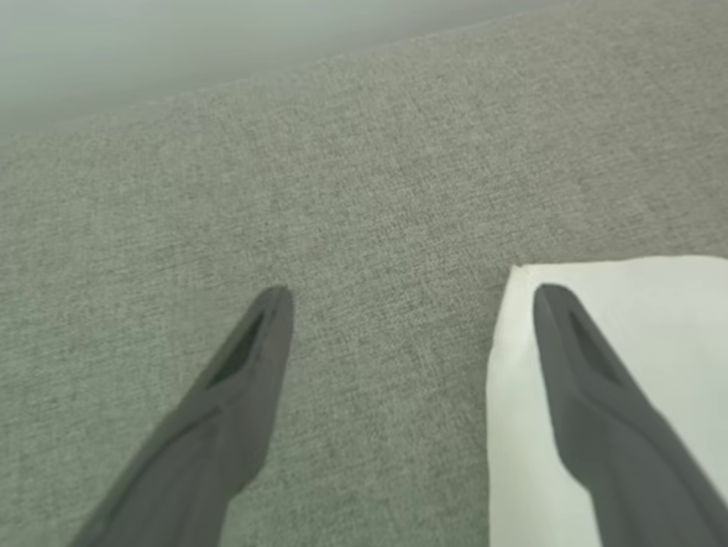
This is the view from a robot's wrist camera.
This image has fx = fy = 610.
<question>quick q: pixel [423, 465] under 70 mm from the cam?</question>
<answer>no</answer>
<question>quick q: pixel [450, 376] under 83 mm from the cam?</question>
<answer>no</answer>
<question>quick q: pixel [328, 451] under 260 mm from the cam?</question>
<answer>yes</answer>
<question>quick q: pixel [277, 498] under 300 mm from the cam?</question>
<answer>yes</answer>
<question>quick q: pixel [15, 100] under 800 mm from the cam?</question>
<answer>yes</answer>
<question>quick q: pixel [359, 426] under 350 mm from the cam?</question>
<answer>yes</answer>
